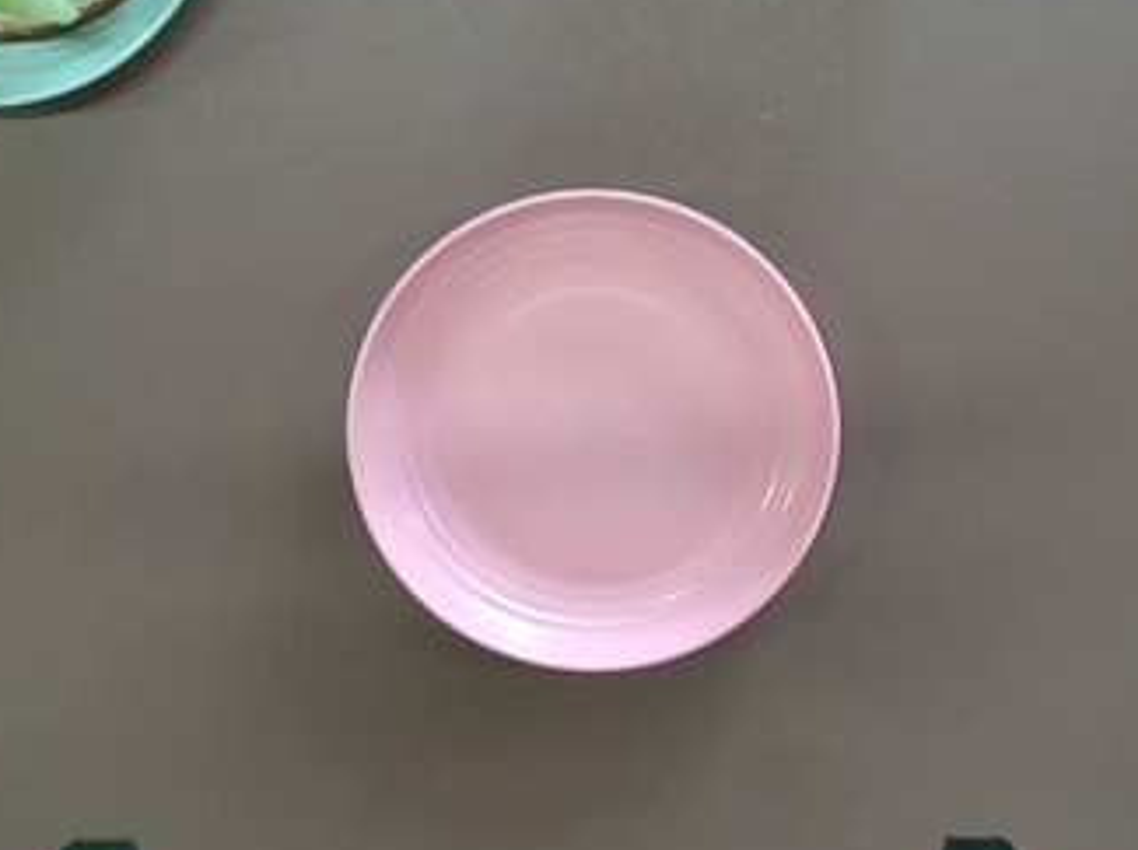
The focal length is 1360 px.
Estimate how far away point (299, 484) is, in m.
0.57
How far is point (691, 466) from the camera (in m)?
0.57
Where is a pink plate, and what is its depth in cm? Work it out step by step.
Position in the image: (593, 404)
Opposite edges: (348, 431), (838, 431)
Apparent size = 838 - 348 = 490 px
Actual size ~ 19.8 cm
Depth = focal length * actual size / apparent size = 1360 * 19.8 / 490 = 55.0 cm
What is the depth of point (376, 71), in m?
0.55
